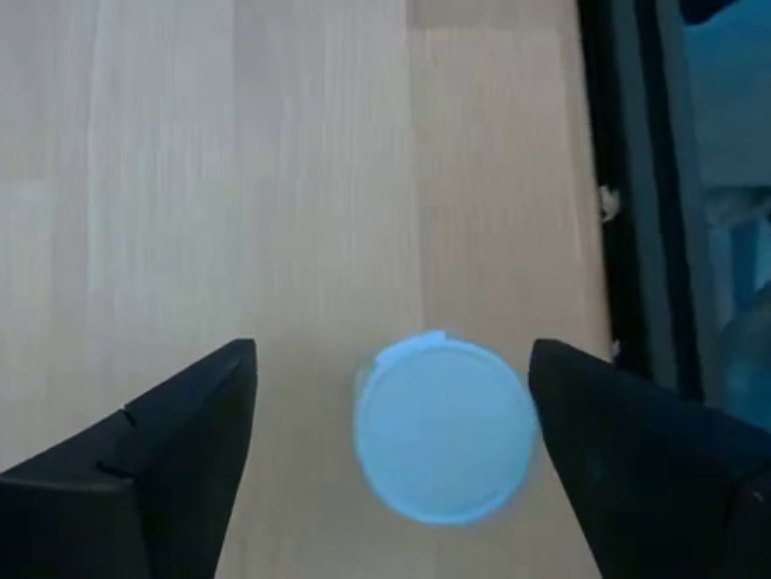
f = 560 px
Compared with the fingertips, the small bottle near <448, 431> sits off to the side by five millimetres right.
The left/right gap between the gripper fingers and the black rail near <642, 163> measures seventy millimetres right.
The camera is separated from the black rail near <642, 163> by one hundred forty-eight millimetres.
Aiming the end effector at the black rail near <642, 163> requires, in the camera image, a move up.
